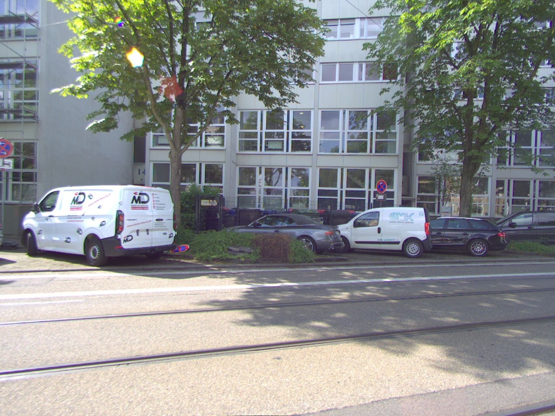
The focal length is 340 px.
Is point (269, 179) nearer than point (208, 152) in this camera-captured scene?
No

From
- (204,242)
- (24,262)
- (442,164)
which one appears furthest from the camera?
(442,164)

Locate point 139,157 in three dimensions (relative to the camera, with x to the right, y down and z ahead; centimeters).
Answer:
(-1103, -392, 2700)

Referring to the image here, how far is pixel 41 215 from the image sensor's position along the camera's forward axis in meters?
9.14

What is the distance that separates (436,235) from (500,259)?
233 centimetres

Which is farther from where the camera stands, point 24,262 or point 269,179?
point 269,179

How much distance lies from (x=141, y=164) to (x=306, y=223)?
53.1ft

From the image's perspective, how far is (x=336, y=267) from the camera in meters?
8.87

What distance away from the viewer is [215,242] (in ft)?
32.4

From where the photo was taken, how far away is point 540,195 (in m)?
26.8

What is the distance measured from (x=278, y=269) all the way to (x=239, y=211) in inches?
341

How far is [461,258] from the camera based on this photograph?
11725 millimetres

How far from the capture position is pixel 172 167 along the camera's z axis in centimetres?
1146

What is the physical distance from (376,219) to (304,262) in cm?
410

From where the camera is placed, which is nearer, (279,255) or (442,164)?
(279,255)

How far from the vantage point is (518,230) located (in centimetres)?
1643

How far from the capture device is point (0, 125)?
1573cm

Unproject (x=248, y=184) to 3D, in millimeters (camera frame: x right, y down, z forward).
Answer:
(-1998, -1532, 23402)

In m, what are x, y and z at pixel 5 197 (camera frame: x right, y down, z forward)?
(-12.93, -0.48, 15.78)

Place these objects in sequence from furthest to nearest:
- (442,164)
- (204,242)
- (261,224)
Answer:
(442,164) > (261,224) > (204,242)

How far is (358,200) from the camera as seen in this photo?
22.8 metres

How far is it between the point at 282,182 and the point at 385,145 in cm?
719

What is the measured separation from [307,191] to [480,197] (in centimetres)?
1385
